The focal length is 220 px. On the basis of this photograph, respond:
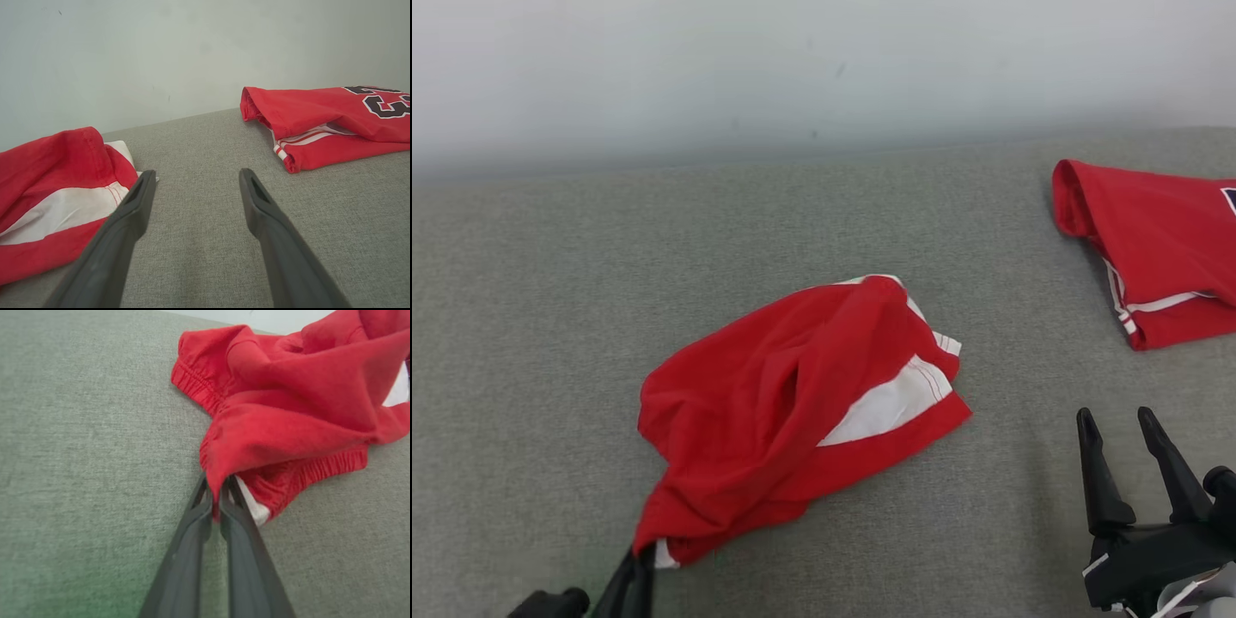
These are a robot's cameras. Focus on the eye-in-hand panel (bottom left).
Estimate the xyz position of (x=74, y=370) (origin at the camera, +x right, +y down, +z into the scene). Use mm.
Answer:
(-91, -66, 153)

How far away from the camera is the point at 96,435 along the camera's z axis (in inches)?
4.86

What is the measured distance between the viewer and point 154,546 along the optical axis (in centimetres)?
9.6

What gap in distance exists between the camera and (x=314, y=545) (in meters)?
0.11

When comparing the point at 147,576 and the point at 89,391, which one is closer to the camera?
the point at 147,576

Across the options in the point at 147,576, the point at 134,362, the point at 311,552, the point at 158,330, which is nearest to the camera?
the point at 147,576

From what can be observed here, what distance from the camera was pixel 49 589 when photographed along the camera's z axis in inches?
3.18

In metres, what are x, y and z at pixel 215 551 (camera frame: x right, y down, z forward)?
(0.005, 0.041, 0.100)

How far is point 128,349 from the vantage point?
18.8 cm

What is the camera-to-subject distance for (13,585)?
0.08 meters

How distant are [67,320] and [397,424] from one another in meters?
0.32

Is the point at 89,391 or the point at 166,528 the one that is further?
the point at 89,391

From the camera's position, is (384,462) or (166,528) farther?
(384,462)

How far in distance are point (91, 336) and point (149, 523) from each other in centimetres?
17.9

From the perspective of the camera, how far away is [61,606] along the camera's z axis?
3.09 inches

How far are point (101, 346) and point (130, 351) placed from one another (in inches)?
0.92

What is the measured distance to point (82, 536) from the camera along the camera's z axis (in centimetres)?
9.3

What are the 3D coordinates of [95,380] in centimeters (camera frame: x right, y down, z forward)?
(-7.5, -5.7, 15.1)

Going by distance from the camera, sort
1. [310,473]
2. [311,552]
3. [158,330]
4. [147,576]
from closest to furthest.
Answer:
[147,576], [311,552], [310,473], [158,330]

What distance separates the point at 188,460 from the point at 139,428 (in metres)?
0.04

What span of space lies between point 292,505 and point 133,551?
90mm

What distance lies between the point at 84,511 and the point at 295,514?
11.0 cm

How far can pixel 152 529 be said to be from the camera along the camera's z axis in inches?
3.96
